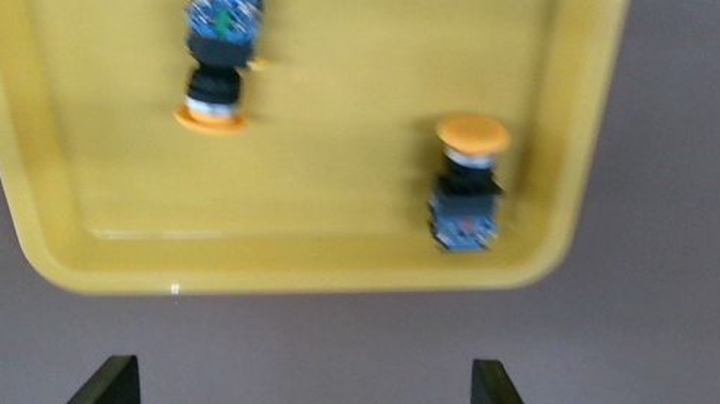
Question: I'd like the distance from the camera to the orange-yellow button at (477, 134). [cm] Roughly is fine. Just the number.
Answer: 33

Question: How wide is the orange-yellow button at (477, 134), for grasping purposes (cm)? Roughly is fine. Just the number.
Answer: 4

